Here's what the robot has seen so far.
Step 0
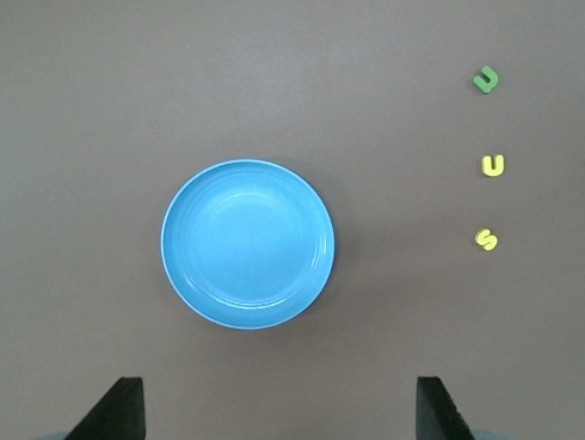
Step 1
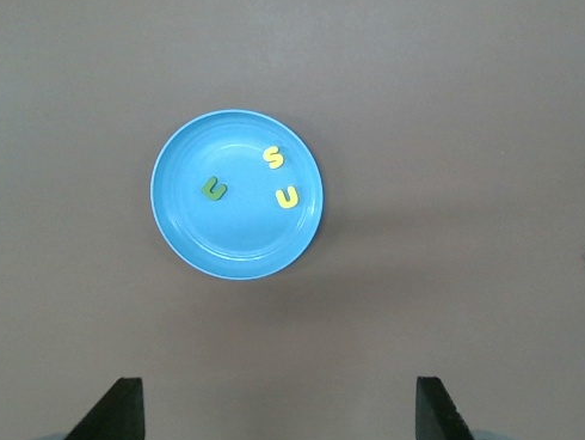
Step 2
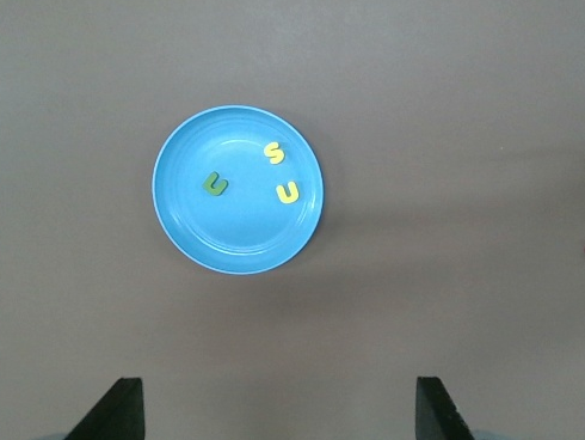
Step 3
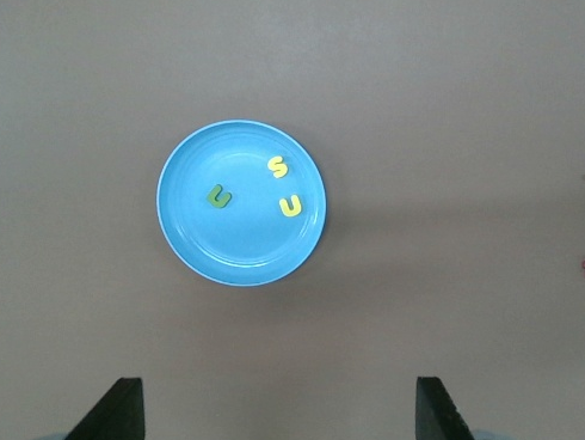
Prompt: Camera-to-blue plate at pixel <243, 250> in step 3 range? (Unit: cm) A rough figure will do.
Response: 57

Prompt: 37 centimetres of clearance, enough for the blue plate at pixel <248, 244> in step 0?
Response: yes

